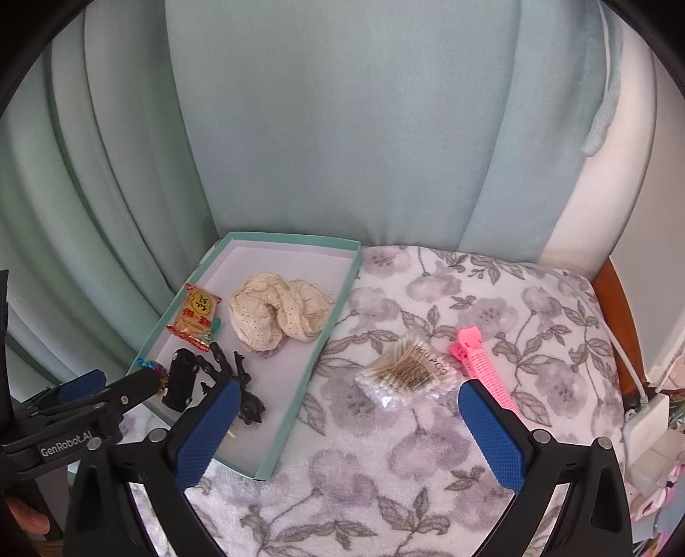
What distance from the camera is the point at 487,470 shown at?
17.1cm

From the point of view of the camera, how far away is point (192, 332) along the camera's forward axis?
25.4 cm

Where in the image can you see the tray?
[291,378]

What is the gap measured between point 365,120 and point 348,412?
0.936 ft

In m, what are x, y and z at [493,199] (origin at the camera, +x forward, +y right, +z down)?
(0.250, 0.167, -0.116)

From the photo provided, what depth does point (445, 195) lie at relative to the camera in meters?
0.270

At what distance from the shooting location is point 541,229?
0.866 ft

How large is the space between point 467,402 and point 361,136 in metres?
0.259

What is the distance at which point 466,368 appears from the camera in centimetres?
22.8

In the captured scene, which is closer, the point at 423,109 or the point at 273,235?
the point at 423,109

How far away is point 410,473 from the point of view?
0.604ft

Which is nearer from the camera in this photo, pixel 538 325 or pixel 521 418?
pixel 521 418

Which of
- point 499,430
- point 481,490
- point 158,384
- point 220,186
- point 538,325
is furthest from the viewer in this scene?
point 220,186

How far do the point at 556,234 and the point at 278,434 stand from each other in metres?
0.417

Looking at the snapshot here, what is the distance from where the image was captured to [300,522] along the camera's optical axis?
164 millimetres

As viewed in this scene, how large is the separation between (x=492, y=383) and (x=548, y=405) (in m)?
0.081

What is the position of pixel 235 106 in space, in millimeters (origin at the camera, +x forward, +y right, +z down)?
(216, -125, -220)

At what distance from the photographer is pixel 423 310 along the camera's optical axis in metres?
0.290
